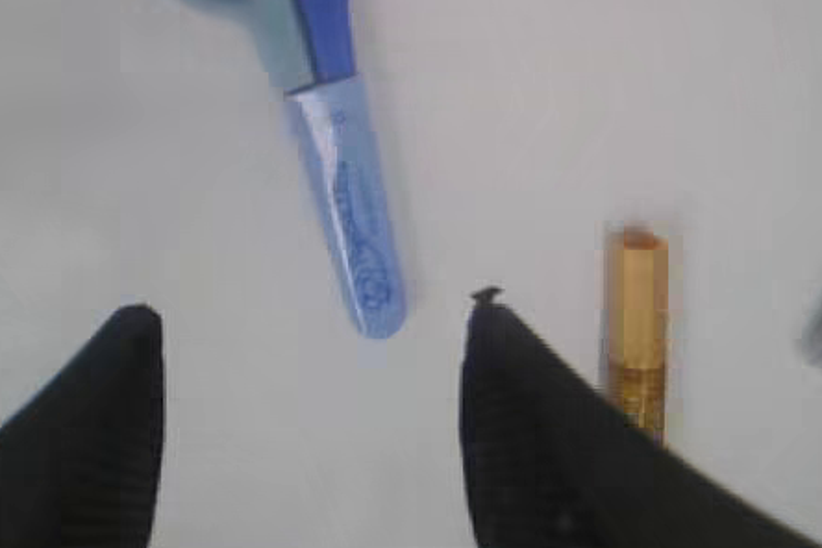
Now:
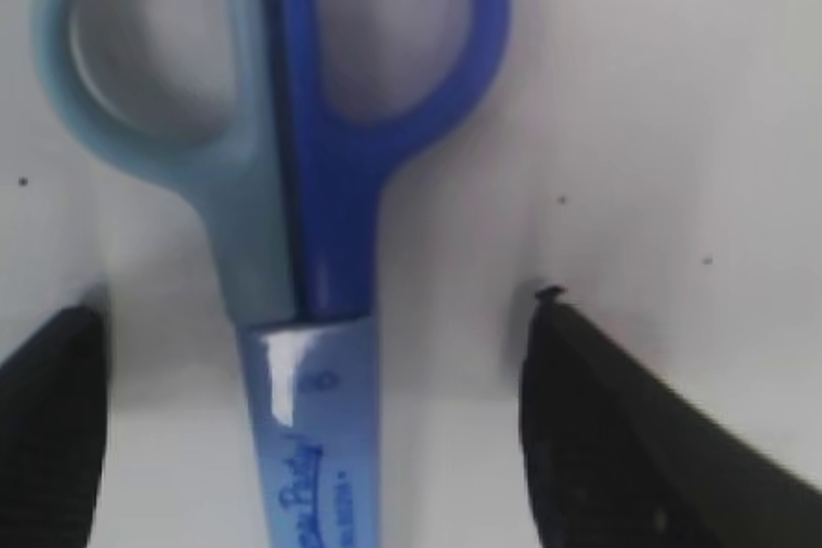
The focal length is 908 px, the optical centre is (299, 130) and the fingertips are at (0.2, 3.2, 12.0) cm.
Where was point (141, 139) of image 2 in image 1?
out of view
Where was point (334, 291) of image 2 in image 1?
[333, 63]
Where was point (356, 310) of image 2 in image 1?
[348, 72]
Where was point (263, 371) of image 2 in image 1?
[301, 119]
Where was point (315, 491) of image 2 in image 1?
[347, 192]
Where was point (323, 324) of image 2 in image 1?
[332, 83]
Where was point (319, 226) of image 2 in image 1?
[318, 23]
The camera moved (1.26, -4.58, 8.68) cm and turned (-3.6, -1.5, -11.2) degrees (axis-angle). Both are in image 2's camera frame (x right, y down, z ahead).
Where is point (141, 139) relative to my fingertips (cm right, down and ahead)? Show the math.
In image 1: out of view, so can't triangulate
Depth ≈ 10.9 cm
Right of the camera = (x - centre x) × depth / focal length = (141 - 299) × 10.9 / 908 = -1.9 cm
Down from the camera = (y - centre y) × depth / focal length = (139 - 130) × 10.9 / 908 = 0.1 cm
From the fingertips = (right, down, depth) - fingertips = (-1.9, 0.1, 10.9) - (0.2, 3.2, 12.0) = (-2.1, -3.1, -1.1) cm
Would closing now pinch that exact spot? no
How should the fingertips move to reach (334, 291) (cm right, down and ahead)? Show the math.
In image 1: (333, 63)
Lens distortion: small
Without the rotation = (333, 63) rotated by (3.6, 1.5, 11.2) degrees = (375, 16)
Shift in y = 16 - 291 = -275 px
Pixels from centre = 16 - 130 = -114 px
Depth = (focal length × move down - pixels from centre × move ahead) / shift = (908 × (-4.58) - (-114) × 8.68) / (-275) = (-4158.64 - (-989.52)) / (-275) = -3169.12 / (-275) = 11.5 cm
Right of the camera = (x - centre x) × depth / focal length = (334 - 299) × 11.5 / 908 = 0.4 cm
Down from the camera = (y - centre y) × depth / focal length = (291 - 130) × 11.5 / 908 = 2.0 cm
From the fingertips = (right, down, depth) - fingertips = (0.4, 2.0, 11.5) - (0.2, 3.2, 12.0) = (0.2, -1.2, -0.5) cm
Would closing now pinch that exact spot? maybe
